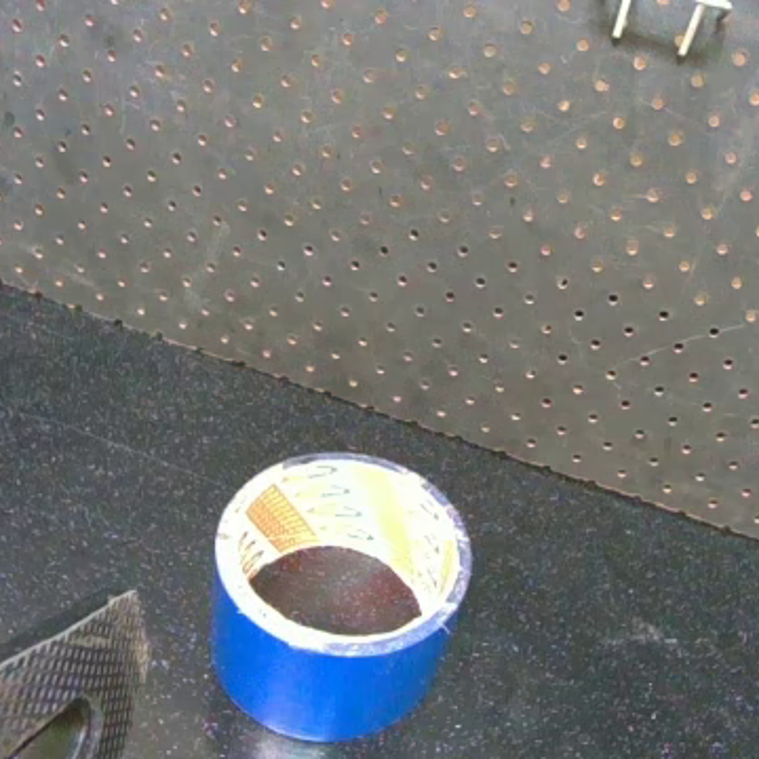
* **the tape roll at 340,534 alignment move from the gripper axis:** left by 5.7 cm, down by 12.3 cm
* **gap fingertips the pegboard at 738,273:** 26.6 cm
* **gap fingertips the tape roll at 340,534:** 20.7 cm
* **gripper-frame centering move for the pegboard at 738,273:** right by 12.1 cm, down by 3.1 cm
